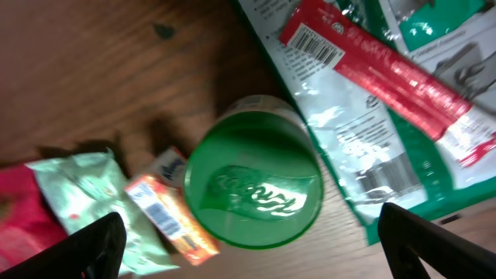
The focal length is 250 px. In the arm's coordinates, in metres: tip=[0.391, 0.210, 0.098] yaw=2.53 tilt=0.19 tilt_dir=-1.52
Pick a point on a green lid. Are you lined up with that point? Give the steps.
Green lid: pixel (253, 188)
Where the gripper would land: (250, 203)
Gap right in the picture ≈ 0.002 m
Gap up in the picture ≈ 0.008 m
Picture right, in the arm's axes = (cos(yaw), sin(yaw)) = (cos(2.53), sin(2.53)) = (-0.819, 0.574)
Picture up, in the arm's axes = (-sin(yaw), cos(yaw)) = (-0.574, -0.819)
Move = gap right × picture right + gap up × picture up = 0.002 × (-0.819, 0.574) + 0.008 × (-0.574, -0.819) = (-0.006, -0.005) m
New position = tip + move = (0.391, 0.210) + (-0.006, -0.005) = (0.385, 0.205) m
Length of the move = √((-0.006)² + (-0.005)²) = 0.008 m
Lined up (within 0.02 m)? 0.008 < 0.02, so yes
